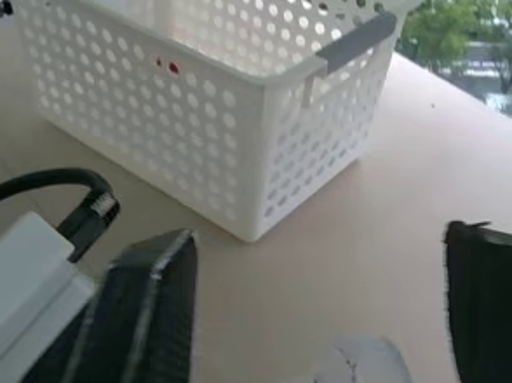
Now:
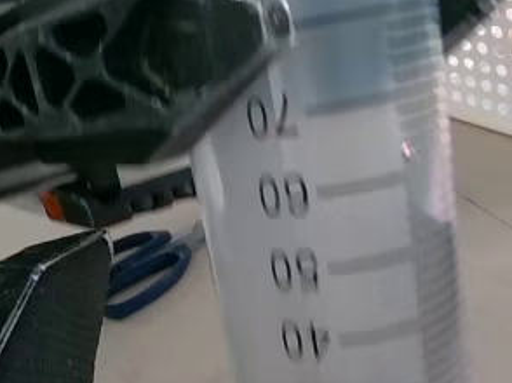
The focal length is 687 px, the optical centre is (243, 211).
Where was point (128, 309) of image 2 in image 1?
out of view
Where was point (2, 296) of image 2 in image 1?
on the gripper
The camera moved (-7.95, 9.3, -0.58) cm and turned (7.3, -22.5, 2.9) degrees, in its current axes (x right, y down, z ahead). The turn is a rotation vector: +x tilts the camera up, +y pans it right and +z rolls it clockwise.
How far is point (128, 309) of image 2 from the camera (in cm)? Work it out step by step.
Same point in image 1: out of view, so can't triangulate
Depth ≈ 43.0 cm
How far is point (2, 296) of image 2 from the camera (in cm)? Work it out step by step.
Same point in image 1: it moves with the camera, so can't triangulate
Depth ≈ 7.6 cm
